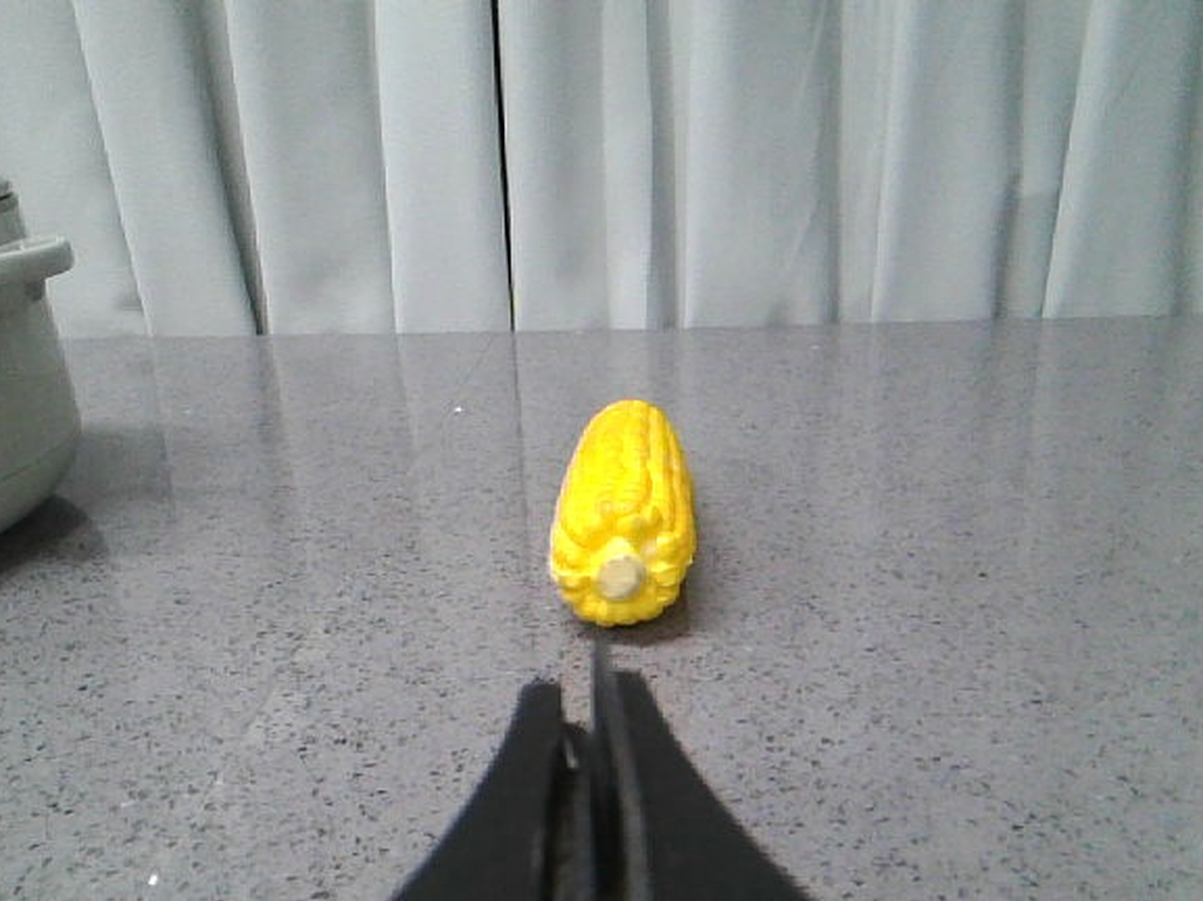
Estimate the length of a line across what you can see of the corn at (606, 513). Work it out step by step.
Physical size ≈ 4.6 cm
Opposite edges: (555, 513), (691, 513)
Size in the image = 691 − 555 = 136 px
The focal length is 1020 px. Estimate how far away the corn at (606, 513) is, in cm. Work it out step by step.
Distance = focal length × physical size ÷ size in the image = 1020 × 4.6 ÷ 136 = 34.5 cm
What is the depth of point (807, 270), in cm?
75.2
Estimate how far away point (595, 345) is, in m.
0.735
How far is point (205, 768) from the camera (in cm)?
28.6
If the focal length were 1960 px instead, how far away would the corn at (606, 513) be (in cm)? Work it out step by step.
Distance = focal length × physical size ÷ size in the image = 1960 × 4.6 ÷ 136 = 66.3 cm
